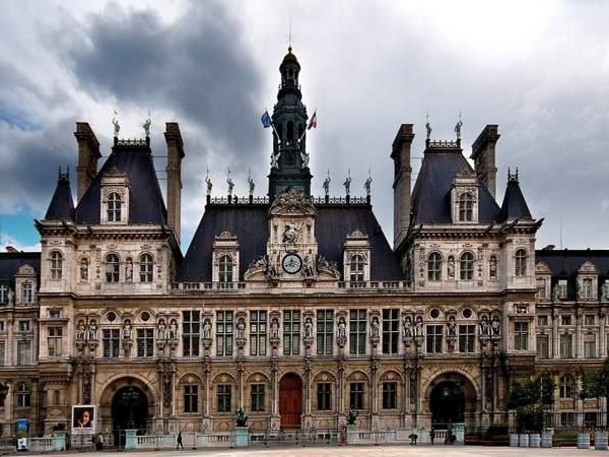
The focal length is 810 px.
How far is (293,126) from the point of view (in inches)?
2907

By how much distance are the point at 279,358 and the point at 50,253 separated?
20.2 metres

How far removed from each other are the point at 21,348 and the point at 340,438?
94.4 ft

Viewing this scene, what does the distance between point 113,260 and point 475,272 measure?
97.8 feet

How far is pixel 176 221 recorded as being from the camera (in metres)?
70.4

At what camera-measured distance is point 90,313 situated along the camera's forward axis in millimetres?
65077

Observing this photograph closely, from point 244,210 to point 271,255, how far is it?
6.96 m

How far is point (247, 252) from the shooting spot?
6917 cm

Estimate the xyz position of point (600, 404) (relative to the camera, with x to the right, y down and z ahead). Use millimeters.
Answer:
(25332, 15096, 70951)

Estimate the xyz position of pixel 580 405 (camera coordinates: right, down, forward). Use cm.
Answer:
(2359, 1518, 7088)

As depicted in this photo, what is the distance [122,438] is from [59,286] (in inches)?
507

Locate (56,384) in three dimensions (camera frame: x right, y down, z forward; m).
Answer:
(-19.46, 12.23, 63.14)

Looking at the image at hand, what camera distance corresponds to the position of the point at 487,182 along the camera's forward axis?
72.5m

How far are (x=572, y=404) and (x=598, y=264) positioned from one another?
12948 millimetres

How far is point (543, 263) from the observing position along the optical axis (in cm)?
7258

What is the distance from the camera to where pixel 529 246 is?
6709cm

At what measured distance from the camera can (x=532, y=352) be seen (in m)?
65.4

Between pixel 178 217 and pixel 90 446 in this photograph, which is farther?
pixel 178 217

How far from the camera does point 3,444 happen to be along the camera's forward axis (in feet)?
205
